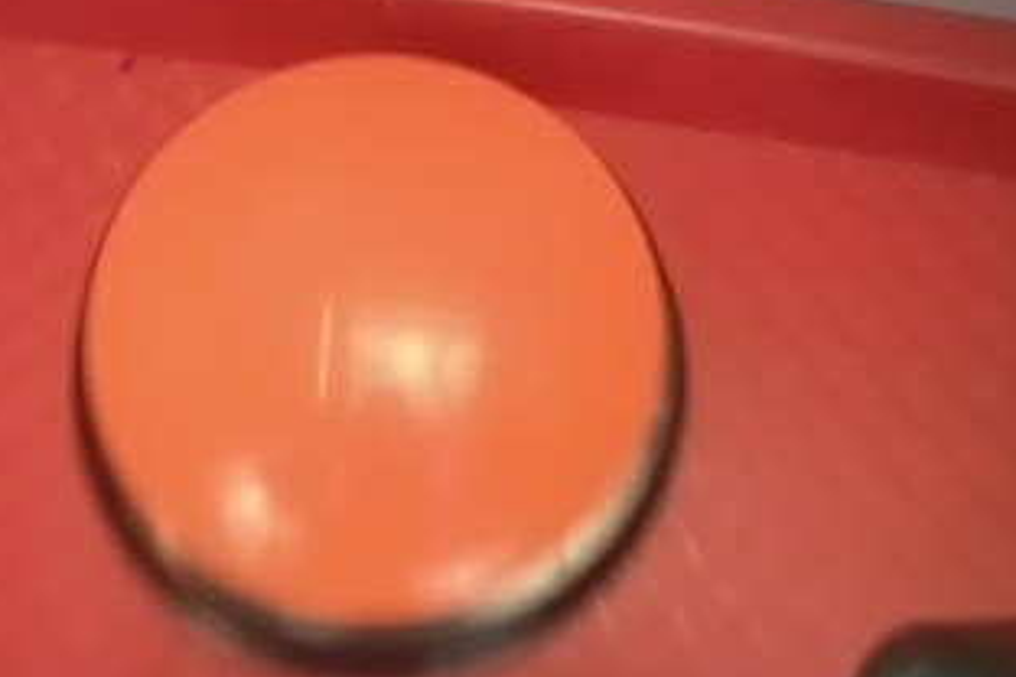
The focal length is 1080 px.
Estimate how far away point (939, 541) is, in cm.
15.9
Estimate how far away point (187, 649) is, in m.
0.153
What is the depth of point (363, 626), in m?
0.125
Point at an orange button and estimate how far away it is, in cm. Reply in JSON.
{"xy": [372, 346], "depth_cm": 12.7}
